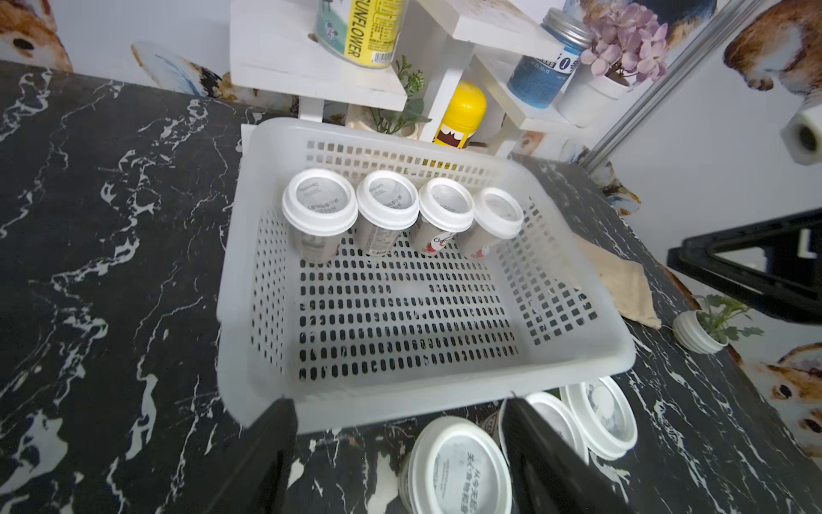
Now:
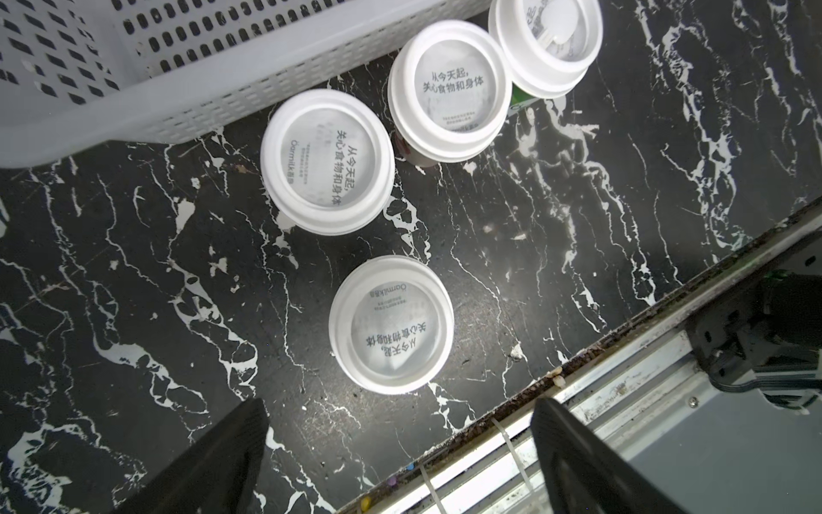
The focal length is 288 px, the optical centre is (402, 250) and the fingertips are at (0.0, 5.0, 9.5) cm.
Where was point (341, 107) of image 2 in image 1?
[475, 436]
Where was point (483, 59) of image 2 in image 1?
[562, 420]
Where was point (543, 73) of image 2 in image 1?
[603, 443]
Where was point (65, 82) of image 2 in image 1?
[270, 357]
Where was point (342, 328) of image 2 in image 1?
out of view
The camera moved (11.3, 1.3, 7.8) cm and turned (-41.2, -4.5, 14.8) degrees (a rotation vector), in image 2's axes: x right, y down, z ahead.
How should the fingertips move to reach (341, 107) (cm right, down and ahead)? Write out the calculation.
Match in image 1: (475, 436)
Lens distortion: small
With the camera's turn undone = (475, 436) rotated by (41.2, 4.5, -14.8) degrees = (503, 187)
Shift in x = 503 − 341 = 162 px
Pixels from centre = 503 − 402 = 101 px
Depth = (focal length × move right − pixels from centre × move ahead) / shift = (288 × 11.3 − 101 × 7.8) / 162 = (3254.4 − 787.8) / 162 = 2466.6 / 162 = 15.2 cm
Right of the camera ≈ -3.2 cm
Down from the camera ≈ -7.1 cm
Offset = (right, down, depth) − fingertips = (-3.2, -7.1, 15.2) − (0.0, 5.0, 9.5) = (-3.2, -12.1, 5.7) cm
Is that point where the fingertips would close? no
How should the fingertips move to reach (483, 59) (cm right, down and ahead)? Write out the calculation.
Match in image 1: (562, 420)
Lens distortion: small
With the camera's turn undone = (562, 420) rotated by (41.2, 4.5, -14.8) degrees = (588, 154)
Shift in x = 588 − 483 = 105 px
Pixels from centre = 588 − 402 = 186 px
Depth = (focal length × move right − pixels from centre × move ahead) / shift = (288 × 11.3 − 186 × 7.8) / 105 = (3254.4 − 1450.8) / 105 = 1803.6 / 105 = 17.2 cm
Right of the camera ≈ 4.9 cm
Down from the camera ≈ -10.7 cm
Offset = (right, down, depth) − fingertips = (4.9, -10.7, 17.2) − (0.0, 5.0, 9.5) = (4.9, -15.7, 7.7) cm
Is that point where the fingertips would close? no
